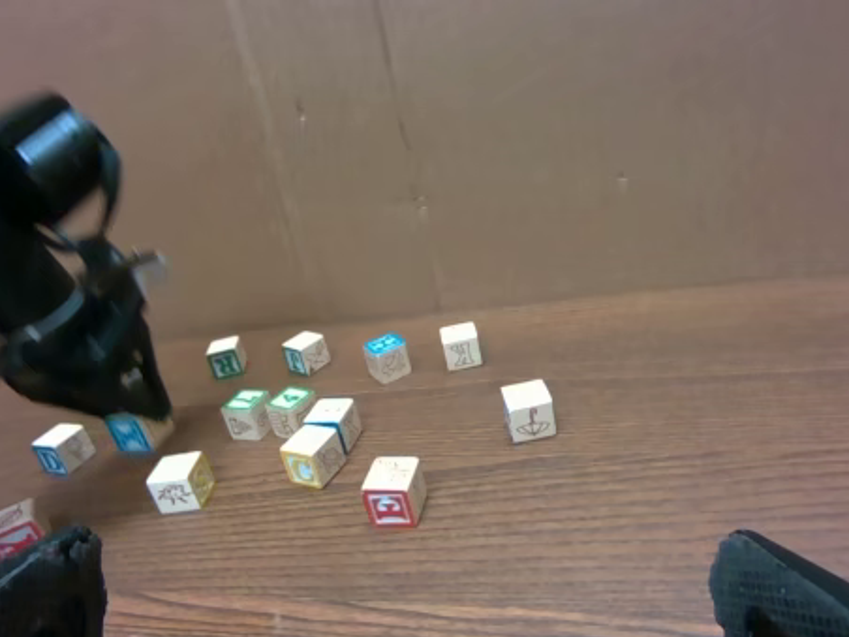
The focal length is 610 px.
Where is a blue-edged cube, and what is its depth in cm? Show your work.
Location: (335, 412)
Edges: (316, 402), (360, 434)
Size in the image = √((360 − 316)² + (434 − 402)²) = 54 px
Real size ≈ 4.1 cm
Distance from the camera = focal length × real size / size in the image = 610 × 4.1 / 54 = 46.3 cm
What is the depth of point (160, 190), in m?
0.681
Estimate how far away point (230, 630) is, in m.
0.327
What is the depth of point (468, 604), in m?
0.310
